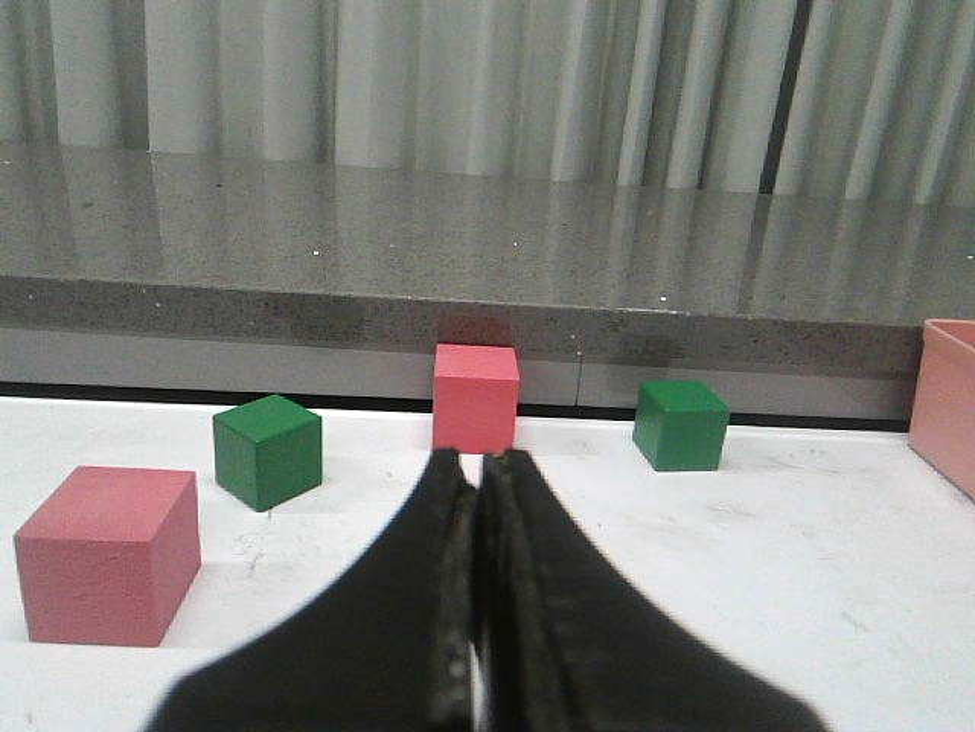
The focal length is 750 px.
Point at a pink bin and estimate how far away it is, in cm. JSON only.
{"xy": [942, 420], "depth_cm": 55.2}
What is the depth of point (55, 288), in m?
0.550
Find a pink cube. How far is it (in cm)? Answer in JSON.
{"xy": [110, 548], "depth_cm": 33.1}
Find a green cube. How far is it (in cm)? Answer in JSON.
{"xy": [265, 438], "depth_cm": 44.3}
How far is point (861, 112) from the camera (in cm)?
117.2
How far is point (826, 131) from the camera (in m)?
1.194
